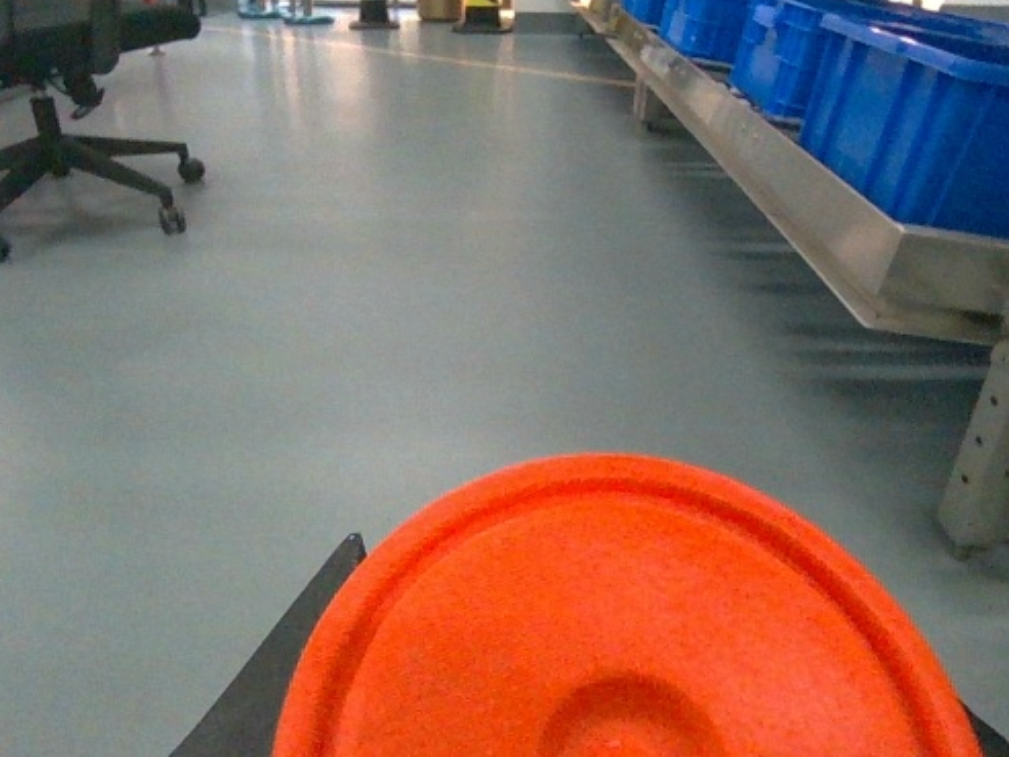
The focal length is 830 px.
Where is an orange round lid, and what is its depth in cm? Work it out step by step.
Position in the image: (636, 694)
Opposite edges: (302, 656), (932, 656)
Apparent size = 932 - 302 = 630 px
True size ≈ 5.1 cm
Distance = focal length × true size / apparent size = 830 × 5.1 / 630 = 6.7 cm
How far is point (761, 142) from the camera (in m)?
1.155
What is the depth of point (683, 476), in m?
0.071
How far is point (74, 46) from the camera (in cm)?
163.1
